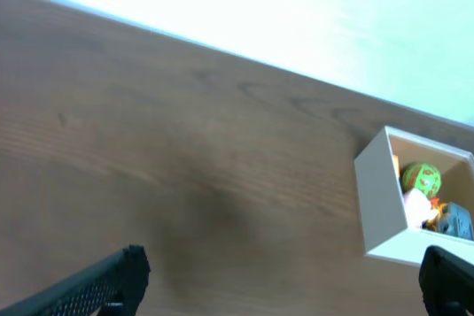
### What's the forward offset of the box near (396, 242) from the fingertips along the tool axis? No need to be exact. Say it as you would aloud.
Nine inches.

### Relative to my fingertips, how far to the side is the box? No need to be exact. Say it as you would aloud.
Right six inches.

